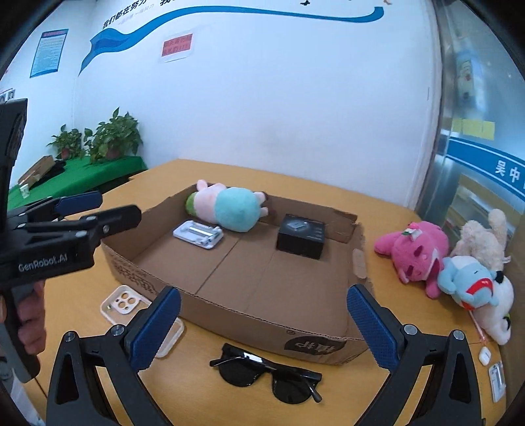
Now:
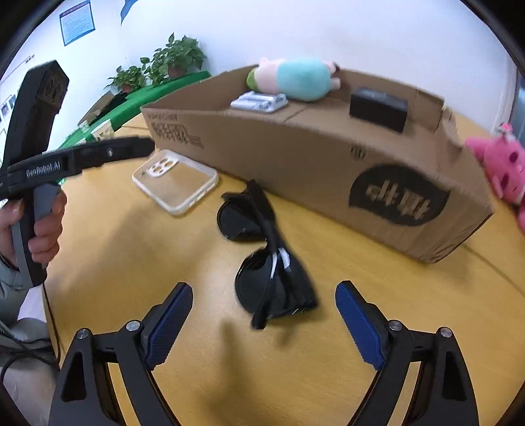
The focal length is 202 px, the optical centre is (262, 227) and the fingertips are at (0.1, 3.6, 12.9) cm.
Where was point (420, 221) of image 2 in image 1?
[330, 352]
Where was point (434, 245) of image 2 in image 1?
[341, 358]
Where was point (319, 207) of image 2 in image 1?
[261, 347]
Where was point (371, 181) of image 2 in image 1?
[297, 341]
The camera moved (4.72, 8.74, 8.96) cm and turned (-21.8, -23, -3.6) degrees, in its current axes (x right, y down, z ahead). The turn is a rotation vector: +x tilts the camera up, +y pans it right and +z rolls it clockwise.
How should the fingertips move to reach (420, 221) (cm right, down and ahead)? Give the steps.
Match in image 1: (330, 352)
Lens distortion: too large to triangulate
Depth by eye ≈ 11.1 cm
Right of the camera ≈ 11.2 cm
Down from the camera ≈ -0.4 cm
Offset = (right, down, depth) − fingertips = (11.2, -0.4, 11.1) − (0.1, 3.6, 12.9) = (11.1, -4.0, -1.8) cm
Between the fingers? no
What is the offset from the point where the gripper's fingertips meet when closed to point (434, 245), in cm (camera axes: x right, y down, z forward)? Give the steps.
Match in image 1: (341, 358)
Lens distortion: too large to triangulate
Depth by eye ≈ 11.5 cm
Right of the camera ≈ 13.5 cm
Down from the camera ≈ 1.4 cm
Offset = (right, down, depth) − fingertips = (13.5, 1.4, 11.5) − (0.1, 3.6, 12.9) = (13.4, -2.2, -1.4) cm
Between the fingers? no
